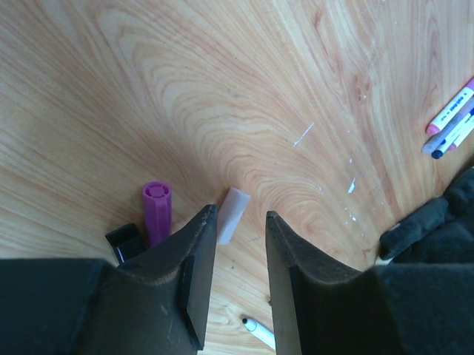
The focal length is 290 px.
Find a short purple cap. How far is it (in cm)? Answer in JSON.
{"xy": [157, 192], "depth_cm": 12.6}
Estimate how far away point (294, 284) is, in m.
0.065
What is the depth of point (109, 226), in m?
0.125
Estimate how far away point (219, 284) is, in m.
0.185
